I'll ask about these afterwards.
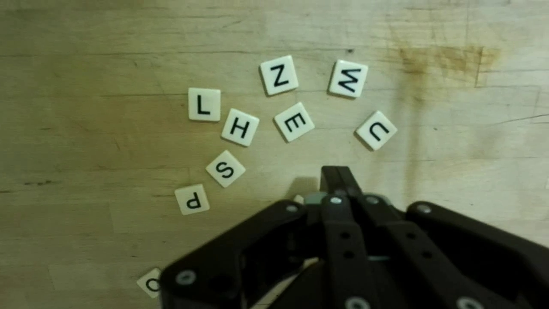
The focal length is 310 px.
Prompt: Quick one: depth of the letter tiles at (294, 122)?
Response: ~0.191 m.

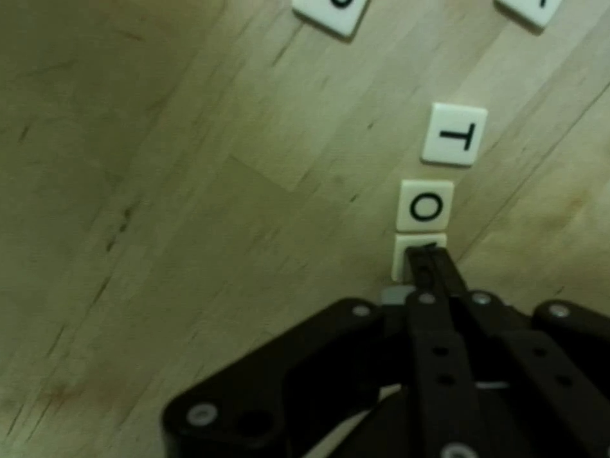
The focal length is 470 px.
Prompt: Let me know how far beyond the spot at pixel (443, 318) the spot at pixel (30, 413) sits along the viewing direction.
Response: ~0.074 m.

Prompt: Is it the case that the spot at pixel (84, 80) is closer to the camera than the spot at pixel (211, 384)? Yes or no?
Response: No.

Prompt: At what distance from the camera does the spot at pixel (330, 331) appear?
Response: ~0.111 m.

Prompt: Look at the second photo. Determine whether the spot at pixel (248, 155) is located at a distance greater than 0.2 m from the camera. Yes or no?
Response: No.

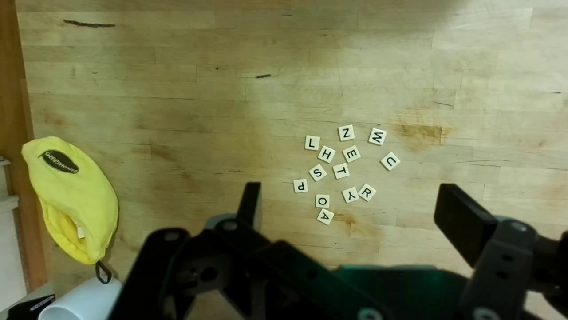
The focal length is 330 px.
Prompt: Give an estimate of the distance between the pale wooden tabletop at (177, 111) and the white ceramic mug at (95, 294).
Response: ~0.310 m.

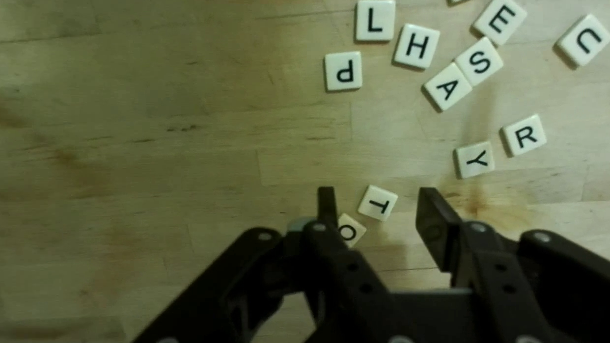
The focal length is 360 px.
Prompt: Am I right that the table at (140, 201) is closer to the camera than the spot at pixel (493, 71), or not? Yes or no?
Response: No.

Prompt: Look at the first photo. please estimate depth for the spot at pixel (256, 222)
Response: ~0.111 m.

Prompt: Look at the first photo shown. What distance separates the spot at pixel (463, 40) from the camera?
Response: ~0.181 m.

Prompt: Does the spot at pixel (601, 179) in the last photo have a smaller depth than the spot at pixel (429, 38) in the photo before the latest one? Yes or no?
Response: Yes.

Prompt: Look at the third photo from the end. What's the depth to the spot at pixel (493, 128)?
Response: ~0.154 m.

